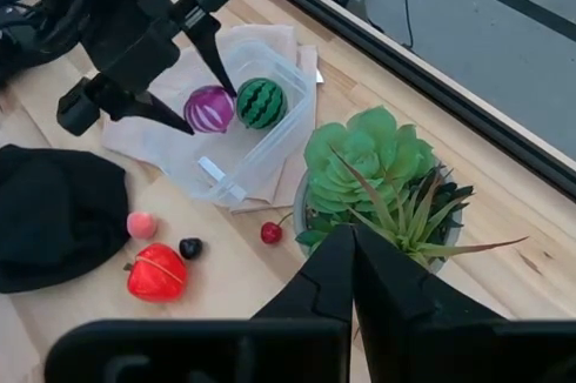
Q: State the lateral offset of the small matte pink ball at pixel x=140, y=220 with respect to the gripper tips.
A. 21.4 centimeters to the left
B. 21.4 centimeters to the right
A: A
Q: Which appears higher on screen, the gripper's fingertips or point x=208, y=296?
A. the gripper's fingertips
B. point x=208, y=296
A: A
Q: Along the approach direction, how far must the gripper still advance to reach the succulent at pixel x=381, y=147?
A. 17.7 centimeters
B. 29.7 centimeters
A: A
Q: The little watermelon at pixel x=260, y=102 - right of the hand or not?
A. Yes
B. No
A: B
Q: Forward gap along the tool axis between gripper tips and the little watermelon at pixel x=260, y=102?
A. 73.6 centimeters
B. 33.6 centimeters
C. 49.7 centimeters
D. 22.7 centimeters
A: B
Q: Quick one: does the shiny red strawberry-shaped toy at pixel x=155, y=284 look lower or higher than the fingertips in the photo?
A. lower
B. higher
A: A
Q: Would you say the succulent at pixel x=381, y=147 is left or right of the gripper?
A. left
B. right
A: B
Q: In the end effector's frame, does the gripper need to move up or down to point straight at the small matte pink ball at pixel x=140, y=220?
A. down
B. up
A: A
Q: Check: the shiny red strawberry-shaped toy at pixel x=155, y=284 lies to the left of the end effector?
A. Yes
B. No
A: A
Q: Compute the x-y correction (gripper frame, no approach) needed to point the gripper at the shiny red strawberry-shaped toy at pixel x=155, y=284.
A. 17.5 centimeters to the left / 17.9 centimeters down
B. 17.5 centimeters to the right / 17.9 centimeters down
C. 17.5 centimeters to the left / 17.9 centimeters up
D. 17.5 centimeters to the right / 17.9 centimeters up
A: A
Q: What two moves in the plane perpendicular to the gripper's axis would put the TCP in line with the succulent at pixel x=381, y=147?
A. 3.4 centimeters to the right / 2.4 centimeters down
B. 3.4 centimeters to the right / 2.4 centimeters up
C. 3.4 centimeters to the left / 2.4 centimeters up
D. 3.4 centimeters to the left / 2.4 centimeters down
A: A
